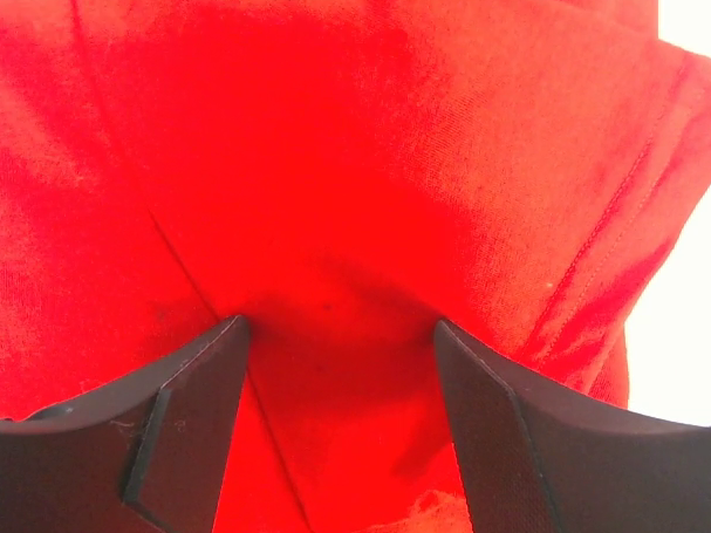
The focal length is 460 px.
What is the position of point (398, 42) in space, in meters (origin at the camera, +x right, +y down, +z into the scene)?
(0.012, -0.060, 0.124)

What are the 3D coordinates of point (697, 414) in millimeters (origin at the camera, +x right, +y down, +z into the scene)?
(124, 53, 167)

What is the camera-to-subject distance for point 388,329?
14.4 centimetres

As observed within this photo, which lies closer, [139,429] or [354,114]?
[139,429]

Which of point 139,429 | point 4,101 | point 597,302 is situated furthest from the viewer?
point 597,302

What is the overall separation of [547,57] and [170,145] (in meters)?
0.108

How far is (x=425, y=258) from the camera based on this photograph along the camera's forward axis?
137 millimetres

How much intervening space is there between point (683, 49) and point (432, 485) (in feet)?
0.502

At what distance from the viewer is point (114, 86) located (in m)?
0.126

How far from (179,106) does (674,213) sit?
15.0cm

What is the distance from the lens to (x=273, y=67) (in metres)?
0.124

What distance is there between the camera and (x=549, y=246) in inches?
5.50

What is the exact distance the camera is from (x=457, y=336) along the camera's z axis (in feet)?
0.407

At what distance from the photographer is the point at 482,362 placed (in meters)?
0.103

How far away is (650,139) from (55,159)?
173 millimetres

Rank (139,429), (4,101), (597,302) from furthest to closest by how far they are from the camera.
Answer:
(597,302) > (4,101) > (139,429)

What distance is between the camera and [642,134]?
0.136 meters

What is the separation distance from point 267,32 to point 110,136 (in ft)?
0.176

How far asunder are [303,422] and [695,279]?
0.455 feet

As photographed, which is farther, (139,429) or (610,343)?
(610,343)

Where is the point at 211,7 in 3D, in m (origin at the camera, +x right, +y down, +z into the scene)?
(-0.038, -0.067, 0.118)

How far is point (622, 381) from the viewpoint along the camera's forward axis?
0.158m

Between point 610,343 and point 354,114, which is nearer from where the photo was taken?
point 354,114
